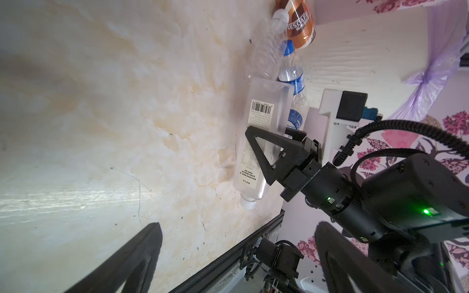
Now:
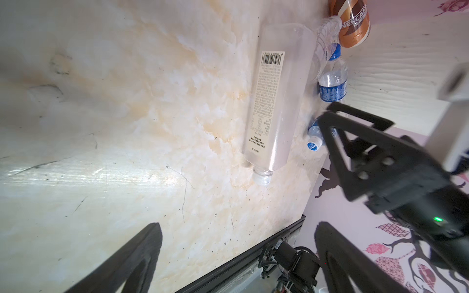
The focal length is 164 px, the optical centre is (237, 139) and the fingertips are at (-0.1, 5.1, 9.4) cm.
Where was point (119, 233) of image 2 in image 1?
[53, 251]
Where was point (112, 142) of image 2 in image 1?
[28, 142]
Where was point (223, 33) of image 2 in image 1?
[164, 23]
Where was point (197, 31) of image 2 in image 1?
[132, 19]
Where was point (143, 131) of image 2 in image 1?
[73, 129]
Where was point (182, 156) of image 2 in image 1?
[130, 156]
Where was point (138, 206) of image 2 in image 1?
[77, 216]
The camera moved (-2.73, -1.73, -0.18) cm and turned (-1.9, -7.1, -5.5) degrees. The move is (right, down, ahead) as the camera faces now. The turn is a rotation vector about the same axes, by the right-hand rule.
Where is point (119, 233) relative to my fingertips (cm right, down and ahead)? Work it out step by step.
Same point in image 1: (53, 251)
Lens distortion: small
With the camera's turn undone = (53, 251) rotated by (1.9, 7.1, 5.5) degrees = (88, 216)
Disparity in x = 88 - 119 = -31 px
Pixels from centre = 88 - 237 = -149 px
Depth = (focal length × move right - pixels from centre × move ahead) / disparity = (164 × (-2.73) - (-149) × (-0.18)) / (-31) = (-447.72 - 26.82) / (-31) = -474.54 / (-31) = 15.3 cm
Right of the camera ≈ -11.0 cm
Down from the camera ≈ 8.3 cm
From the fingertips = (right, down, depth) - fingertips = (-11.0, 8.3, 15.3) - (-0.1, 5.1, 9.4) = (-10.9, 3.2, 5.9) cm
Is that point where the fingertips would close? no
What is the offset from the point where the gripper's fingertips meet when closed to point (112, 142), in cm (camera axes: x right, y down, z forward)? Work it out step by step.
Same point in image 1: (28, 142)
Lens distortion: small
With the camera's turn undone = (28, 142) rotated by (1.9, 7.1, 5.5) degrees = (75, 120)
Disparity in x = 75 - 112 = -37 px
Pixels from centre = 75 - 237 = -162 px
Depth = (focal length × move right - pixels from centre × move ahead) / disparity = (164 × (-2.73) - (-162) × (-0.18)) / (-37) = (-447.72 - 29.16) / (-37) = -476.88 / (-37) = 12.9 cm
Right of the camera = (x - centre x) × depth / focal length = (112 - 237) × 12.9 / 164 = -9.8 cm
Down from the camera = (y - centre y) × depth / focal length = (142 - 139) × 12.9 / 164 = 0.2 cm
From the fingertips = (right, down, depth) - fingertips = (-9.8, 0.2, 12.9) - (-0.1, 5.1, 9.4) = (-9.7, -4.9, 3.5) cm
Is that point where the fingertips would close? no
